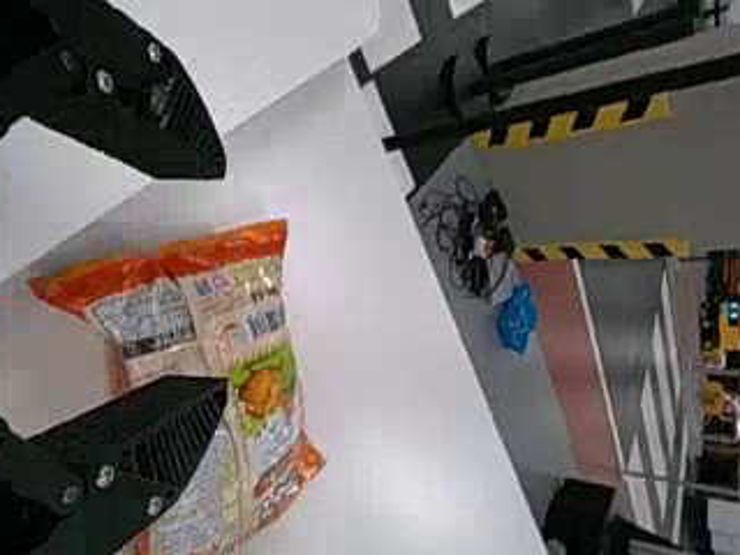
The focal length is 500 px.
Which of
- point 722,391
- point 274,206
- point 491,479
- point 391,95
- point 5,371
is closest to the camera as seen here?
point 5,371

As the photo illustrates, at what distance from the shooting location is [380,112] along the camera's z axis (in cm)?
172.3

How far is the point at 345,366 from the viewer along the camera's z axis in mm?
509

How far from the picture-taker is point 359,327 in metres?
0.518

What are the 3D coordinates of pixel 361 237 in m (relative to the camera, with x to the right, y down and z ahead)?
(-0.007, -0.042, 0.521)

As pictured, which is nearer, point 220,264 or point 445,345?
point 220,264

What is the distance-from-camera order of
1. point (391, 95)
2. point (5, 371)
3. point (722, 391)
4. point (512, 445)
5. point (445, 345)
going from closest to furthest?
1. point (5, 371)
2. point (445, 345)
3. point (391, 95)
4. point (512, 445)
5. point (722, 391)

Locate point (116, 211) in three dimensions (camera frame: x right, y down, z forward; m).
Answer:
(-0.165, -0.043, 0.336)

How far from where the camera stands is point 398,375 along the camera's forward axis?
577mm

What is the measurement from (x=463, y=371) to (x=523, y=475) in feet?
7.493

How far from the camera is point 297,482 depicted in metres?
0.403

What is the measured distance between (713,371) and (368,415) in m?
11.061

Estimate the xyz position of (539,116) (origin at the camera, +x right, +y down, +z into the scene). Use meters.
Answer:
(0.446, -0.421, 1.286)

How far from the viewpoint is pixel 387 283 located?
55.3 centimetres

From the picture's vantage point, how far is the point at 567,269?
2961 millimetres

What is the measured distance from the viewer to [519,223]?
238.6 centimetres

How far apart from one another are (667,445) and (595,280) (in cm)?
431.3

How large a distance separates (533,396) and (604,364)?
1.510 meters

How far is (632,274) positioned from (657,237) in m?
2.896

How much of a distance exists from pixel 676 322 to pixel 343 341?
779.1cm

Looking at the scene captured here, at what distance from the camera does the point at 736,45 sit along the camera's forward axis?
78.08 inches

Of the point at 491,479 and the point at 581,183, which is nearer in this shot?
the point at 491,479

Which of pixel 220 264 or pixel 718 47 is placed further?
pixel 718 47
